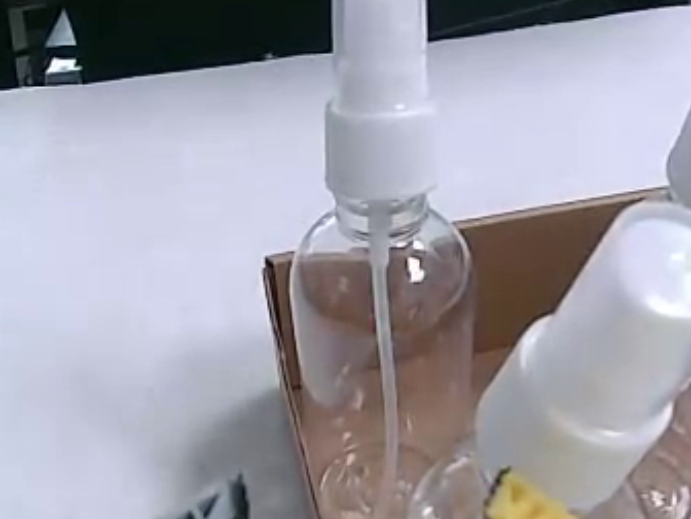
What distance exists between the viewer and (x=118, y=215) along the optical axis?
39.4cm

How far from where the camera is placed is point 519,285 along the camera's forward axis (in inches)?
11.89

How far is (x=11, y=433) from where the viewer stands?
0.988ft

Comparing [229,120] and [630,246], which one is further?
[229,120]

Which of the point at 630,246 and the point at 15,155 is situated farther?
the point at 15,155

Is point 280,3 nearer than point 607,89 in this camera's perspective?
No

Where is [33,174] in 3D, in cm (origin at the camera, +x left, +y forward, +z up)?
(14.2, 42.1, 3.9)

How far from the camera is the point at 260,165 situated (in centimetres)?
41.9

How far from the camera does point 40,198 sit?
1.333 ft

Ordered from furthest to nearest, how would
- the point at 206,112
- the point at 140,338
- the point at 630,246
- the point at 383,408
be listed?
the point at 206,112 > the point at 140,338 > the point at 383,408 > the point at 630,246

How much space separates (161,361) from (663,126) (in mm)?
254

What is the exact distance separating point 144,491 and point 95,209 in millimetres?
157

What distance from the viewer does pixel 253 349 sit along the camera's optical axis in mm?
328

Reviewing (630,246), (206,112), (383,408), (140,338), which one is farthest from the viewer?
(206,112)

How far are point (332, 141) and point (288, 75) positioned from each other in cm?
30.0

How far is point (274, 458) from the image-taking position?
288 mm

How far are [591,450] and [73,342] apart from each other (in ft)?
0.796

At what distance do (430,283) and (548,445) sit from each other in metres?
0.078

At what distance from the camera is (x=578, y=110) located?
445mm

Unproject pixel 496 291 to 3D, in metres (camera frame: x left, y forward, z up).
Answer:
(-0.049, 0.303, -0.010)

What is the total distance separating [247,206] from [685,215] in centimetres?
28.9

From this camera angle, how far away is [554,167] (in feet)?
1.337

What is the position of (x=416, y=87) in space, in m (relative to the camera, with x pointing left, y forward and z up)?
(-0.014, 0.188, 0.034)
